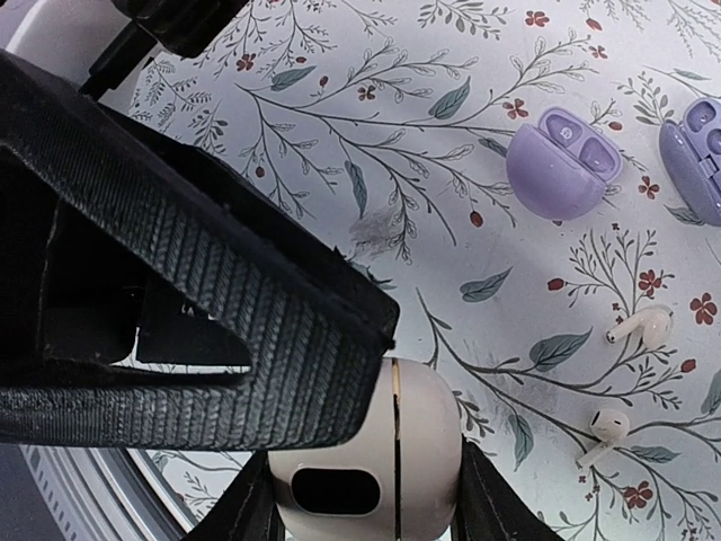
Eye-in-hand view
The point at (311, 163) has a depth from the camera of 21.3 cm.
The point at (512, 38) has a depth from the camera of 19.6 cm.
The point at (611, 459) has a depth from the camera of 13.7 cm.
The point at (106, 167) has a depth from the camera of 3.8 cm.
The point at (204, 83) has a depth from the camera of 26.0 cm.
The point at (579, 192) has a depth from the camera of 14.2 cm.
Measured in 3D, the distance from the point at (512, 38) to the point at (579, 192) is 12.1 cm.
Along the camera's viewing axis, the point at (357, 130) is 20.9 cm out.
